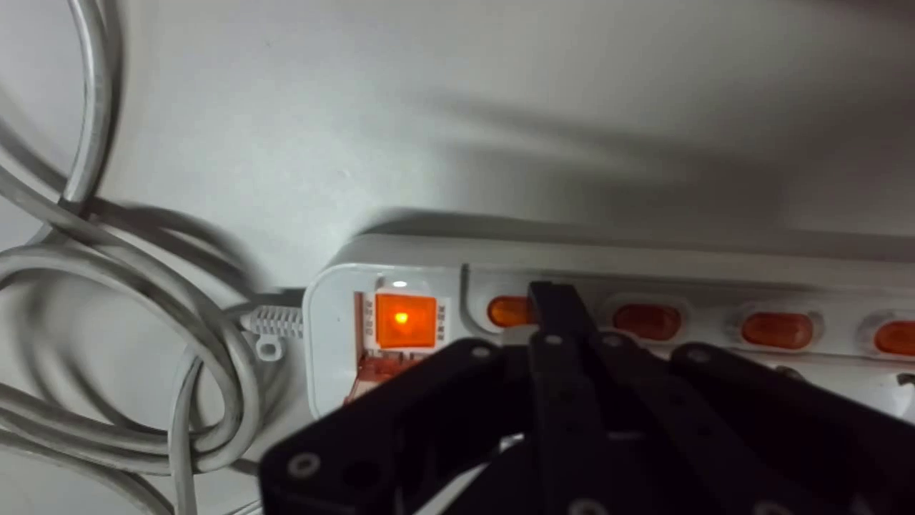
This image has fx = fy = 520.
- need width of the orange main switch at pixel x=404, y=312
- 0.8 in
